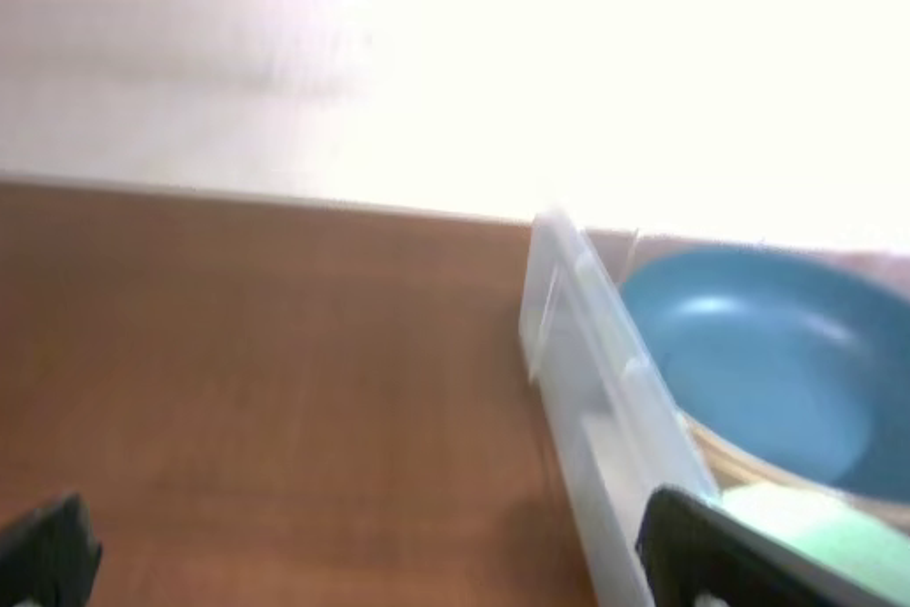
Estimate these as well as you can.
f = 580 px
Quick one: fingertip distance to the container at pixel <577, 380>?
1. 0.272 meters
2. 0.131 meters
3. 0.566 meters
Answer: 1
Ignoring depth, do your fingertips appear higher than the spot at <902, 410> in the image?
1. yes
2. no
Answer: 2
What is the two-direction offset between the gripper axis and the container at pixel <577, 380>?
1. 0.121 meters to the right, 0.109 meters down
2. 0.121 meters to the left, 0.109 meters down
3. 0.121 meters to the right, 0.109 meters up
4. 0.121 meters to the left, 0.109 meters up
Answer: 1
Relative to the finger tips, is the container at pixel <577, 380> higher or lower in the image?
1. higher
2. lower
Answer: 1
